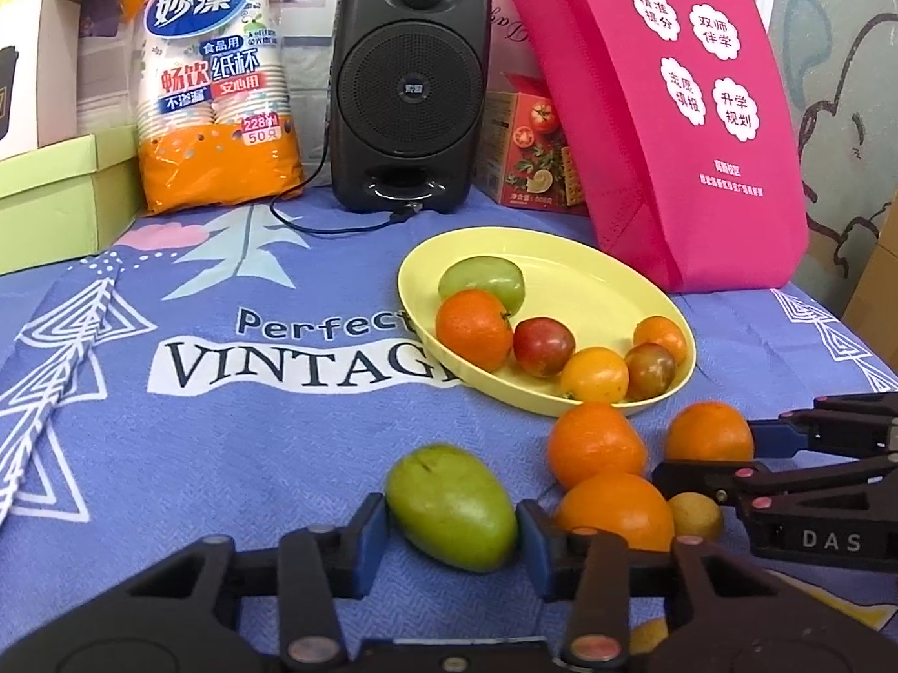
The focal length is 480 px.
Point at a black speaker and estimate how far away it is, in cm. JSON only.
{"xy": [412, 90], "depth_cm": 32.8}
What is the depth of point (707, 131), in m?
0.361
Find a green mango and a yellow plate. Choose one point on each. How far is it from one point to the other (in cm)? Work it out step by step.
Green mango: pixel (451, 506), depth ≈ 13.6 cm
Yellow plate: pixel (596, 270), depth ≈ 34.0 cm
Offset across the image ≈ 16.4 cm
Depth offset = 34.0 − 13.6 = 20.4 cm
Straight-line distance = √(offset across the image² + depth offset²) = √(16.4² + 20.4²) = 26.2 cm
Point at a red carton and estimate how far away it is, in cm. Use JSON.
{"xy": [529, 154], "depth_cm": 40.3}
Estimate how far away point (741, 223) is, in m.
0.381
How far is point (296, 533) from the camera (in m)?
0.099
